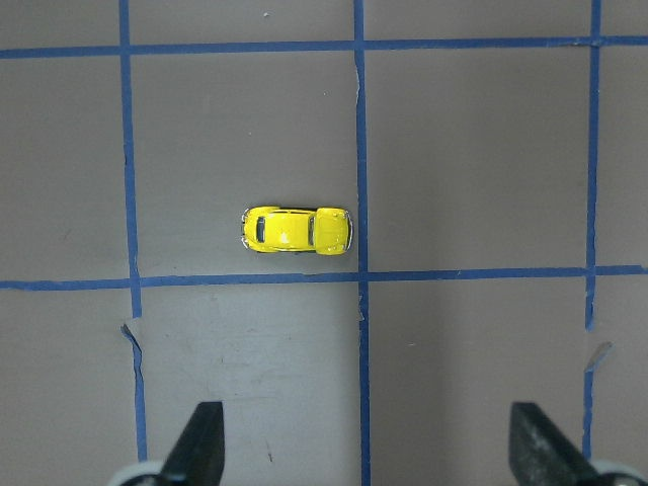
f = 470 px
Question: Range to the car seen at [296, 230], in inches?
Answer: 18.5 inches

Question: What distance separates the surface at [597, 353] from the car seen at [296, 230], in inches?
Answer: 13.9 inches

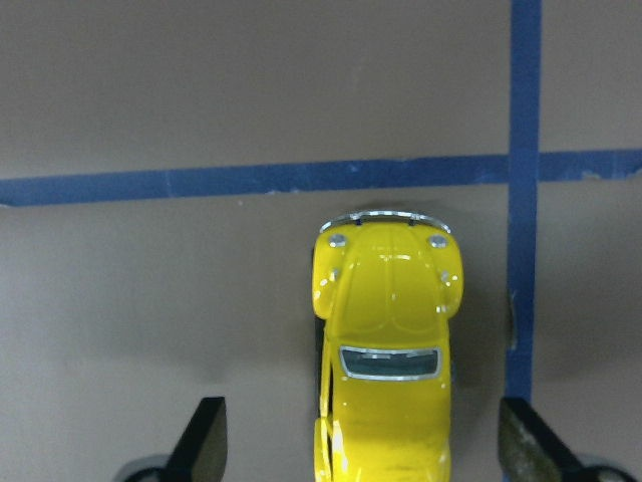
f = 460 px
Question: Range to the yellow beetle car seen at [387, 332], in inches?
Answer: 5.6 inches

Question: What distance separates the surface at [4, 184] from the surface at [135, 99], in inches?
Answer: 2.3 inches

